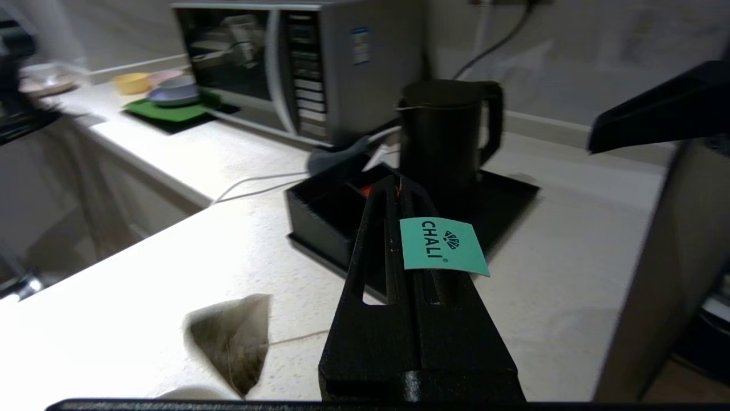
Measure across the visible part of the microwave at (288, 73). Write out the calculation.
Physical size ~ 54.3 cm
Endpoints: (193, 73), (421, 73)
Apparent size = 421 - 193 = 228 px
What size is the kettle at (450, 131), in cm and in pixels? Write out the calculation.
Physical size ~ 19.1 cm
Endpoints: (450, 80), (450, 209)
Apparent size = 209 - 80 = 129 px
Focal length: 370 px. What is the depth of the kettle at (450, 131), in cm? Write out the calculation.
Distance from the camera = focal length * physical size / apparent size = 370 * 19.1 / 129 = 54.8 cm
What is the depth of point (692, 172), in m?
0.692
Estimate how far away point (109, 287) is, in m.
0.477
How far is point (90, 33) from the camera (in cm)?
122.5
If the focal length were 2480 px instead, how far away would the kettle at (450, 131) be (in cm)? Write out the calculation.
Distance from the camera = focal length * physical size / apparent size = 2480 * 19.1 / 129 = 367.2 cm
